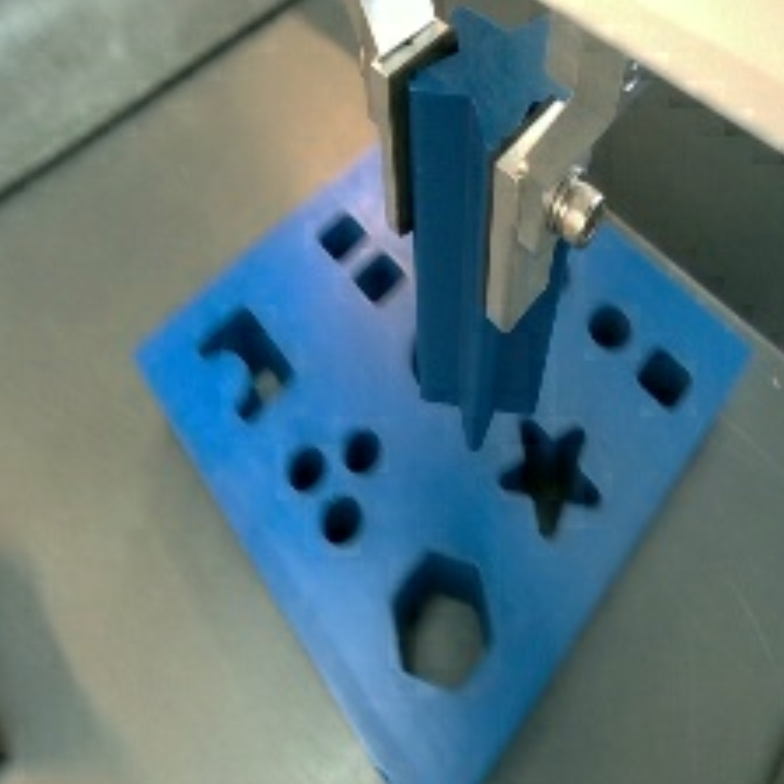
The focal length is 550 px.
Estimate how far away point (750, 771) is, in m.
0.24
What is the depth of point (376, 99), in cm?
12.8
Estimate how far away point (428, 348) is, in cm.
17.7
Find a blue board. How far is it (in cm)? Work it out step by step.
Position in the image: (358, 502)
Edge pixels: (189, 301), (611, 583)
Apparent span = √((611 − 189)² + (583 − 301)²) = 508 px
True span ≈ 24.0 cm
Distance = focal length × true span / apparent span = 550 × 24.0 / 508 = 26.0 cm
